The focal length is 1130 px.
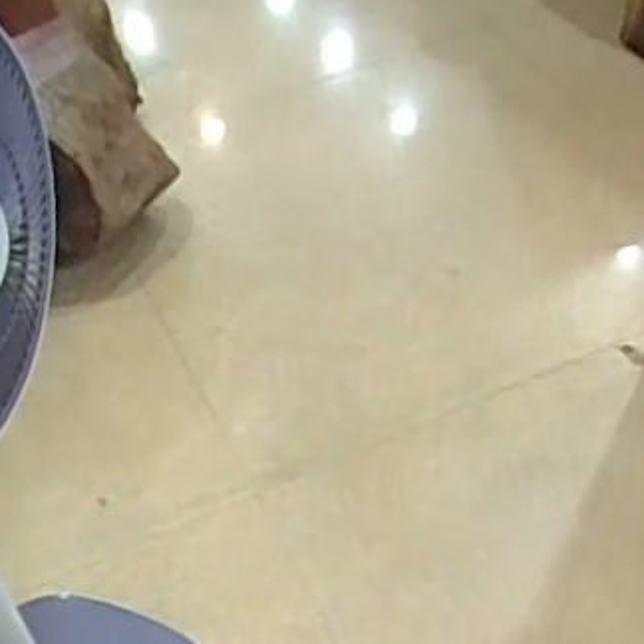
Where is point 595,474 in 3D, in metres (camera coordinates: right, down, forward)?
(0.341, 0.190, 1.390)

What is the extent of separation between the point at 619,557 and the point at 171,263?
0.792 meters

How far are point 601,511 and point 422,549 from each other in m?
0.222

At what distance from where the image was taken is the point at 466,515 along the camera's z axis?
135.3cm

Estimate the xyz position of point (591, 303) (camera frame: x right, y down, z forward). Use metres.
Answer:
(0.381, -0.025, 1.592)

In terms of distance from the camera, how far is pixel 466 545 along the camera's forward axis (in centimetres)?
131.7

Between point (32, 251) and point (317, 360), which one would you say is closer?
point (32, 251)

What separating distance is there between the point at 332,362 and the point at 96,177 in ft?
1.305

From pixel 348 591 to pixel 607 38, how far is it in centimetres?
117.6

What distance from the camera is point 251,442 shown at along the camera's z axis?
145.4 cm

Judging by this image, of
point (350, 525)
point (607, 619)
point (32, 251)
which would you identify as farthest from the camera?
point (350, 525)

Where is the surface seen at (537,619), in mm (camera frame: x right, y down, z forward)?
(240, 331, 1228)

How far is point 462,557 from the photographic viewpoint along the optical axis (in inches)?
51.35

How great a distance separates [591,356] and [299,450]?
418 mm

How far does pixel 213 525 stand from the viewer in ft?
4.505

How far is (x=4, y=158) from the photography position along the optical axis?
0.694m

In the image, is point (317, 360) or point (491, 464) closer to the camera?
point (491, 464)

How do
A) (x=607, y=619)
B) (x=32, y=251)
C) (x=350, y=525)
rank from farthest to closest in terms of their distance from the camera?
1. (x=350, y=525)
2. (x=607, y=619)
3. (x=32, y=251)

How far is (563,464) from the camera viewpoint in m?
1.393

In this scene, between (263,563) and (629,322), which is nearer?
(263,563)

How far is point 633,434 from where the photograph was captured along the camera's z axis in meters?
1.436

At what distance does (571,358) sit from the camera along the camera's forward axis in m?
1.519

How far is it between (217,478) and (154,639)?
25.0cm
